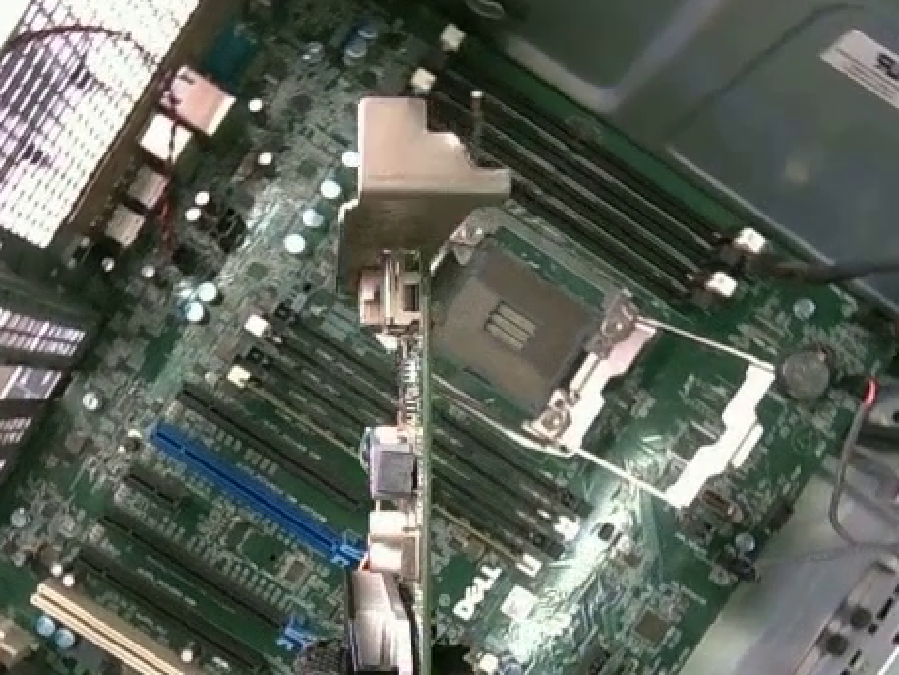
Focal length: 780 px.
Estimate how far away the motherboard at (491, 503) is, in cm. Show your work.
Real span ≈ 29.3 cm
Edge pixels: (113, 267), (702, 634)
Apparent span = √((702 − 113)² + (634 − 267)²) = 694 px
Distance from the camera = focal length × real span ÷ apparent span = 780 × 29.3 ÷ 694 = 32.9 cm
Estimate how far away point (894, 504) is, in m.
0.341
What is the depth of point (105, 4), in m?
0.222
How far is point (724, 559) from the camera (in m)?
0.326
